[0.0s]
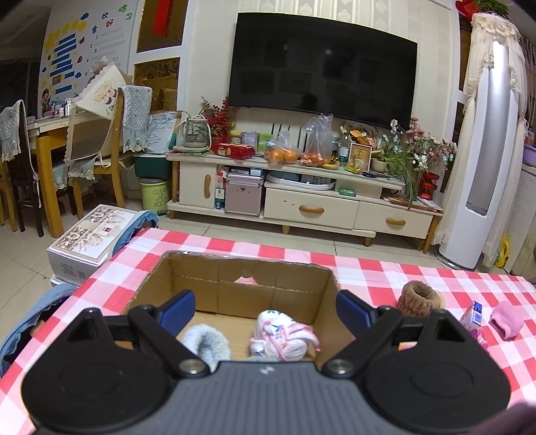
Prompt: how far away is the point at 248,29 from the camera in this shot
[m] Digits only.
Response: 1.112

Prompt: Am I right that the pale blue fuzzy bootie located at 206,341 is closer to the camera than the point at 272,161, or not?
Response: Yes.

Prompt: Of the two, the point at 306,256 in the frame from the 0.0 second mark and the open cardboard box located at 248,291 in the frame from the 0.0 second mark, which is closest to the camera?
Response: open cardboard box located at 248,291 in the frame from the 0.0 second mark

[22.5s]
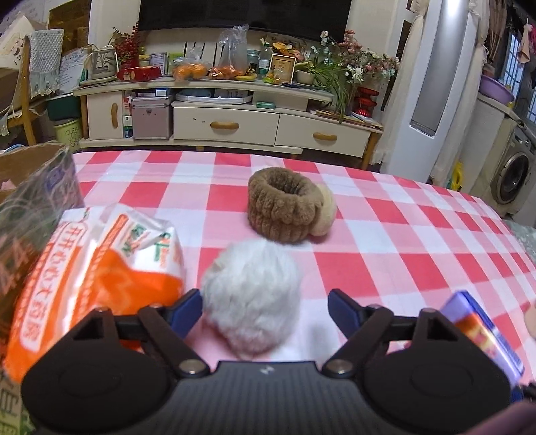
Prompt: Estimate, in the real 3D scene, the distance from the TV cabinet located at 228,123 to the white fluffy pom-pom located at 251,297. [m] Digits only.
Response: 1.129

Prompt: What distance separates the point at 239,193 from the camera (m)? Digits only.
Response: 0.278

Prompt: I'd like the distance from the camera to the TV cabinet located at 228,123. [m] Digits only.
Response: 1.084

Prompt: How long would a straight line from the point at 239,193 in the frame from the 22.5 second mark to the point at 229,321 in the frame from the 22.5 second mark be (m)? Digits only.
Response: 0.183

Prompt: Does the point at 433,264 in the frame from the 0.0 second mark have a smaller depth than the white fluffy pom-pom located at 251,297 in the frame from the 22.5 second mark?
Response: No.

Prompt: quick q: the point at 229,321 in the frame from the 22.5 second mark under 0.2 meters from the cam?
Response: Yes.

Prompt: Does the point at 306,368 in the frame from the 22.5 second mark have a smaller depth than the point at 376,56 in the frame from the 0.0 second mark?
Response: Yes.

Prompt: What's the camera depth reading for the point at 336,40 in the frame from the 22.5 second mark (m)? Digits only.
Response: 1.009

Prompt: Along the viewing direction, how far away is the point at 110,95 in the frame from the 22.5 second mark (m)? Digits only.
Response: 0.911

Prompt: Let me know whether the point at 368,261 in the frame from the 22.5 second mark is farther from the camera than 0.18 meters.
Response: Yes.

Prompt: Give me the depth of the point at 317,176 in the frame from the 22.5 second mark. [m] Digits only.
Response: 0.341

